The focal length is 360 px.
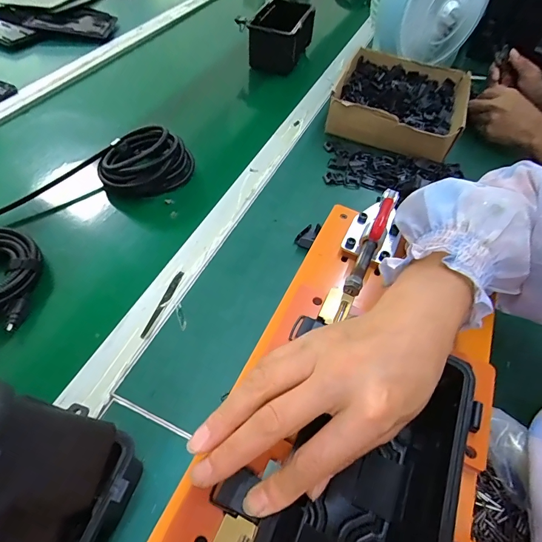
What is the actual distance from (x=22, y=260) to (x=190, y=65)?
563 millimetres

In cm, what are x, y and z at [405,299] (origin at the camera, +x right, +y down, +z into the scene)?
(9.4, 2.0, 25.3)

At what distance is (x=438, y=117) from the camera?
0.642 m

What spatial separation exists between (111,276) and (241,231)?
179 millimetres

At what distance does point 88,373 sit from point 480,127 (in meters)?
0.684

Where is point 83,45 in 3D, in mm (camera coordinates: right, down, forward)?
(-391, -471, 755)

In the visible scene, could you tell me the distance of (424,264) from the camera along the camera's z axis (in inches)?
10.74

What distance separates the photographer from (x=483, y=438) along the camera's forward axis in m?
0.236

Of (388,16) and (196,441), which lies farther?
(388,16)

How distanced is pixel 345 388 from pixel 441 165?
1.602 feet

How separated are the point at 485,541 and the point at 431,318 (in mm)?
201

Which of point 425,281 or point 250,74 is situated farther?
point 250,74

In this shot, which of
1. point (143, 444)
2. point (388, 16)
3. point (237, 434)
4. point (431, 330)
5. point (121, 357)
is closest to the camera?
point (237, 434)

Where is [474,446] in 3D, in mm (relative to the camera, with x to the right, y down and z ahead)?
(133, 115, 236)

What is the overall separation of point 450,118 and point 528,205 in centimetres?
42.2

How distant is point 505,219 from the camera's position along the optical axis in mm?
281

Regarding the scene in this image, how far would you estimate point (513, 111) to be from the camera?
583 millimetres

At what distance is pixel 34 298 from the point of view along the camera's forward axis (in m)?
0.394

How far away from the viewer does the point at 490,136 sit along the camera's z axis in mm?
607

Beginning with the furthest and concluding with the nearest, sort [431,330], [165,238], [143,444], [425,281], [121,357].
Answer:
1. [165,238]
2. [121,357]
3. [143,444]
4. [425,281]
5. [431,330]

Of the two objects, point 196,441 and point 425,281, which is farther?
point 425,281

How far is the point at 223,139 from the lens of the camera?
90.5cm

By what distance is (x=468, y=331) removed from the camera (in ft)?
0.921
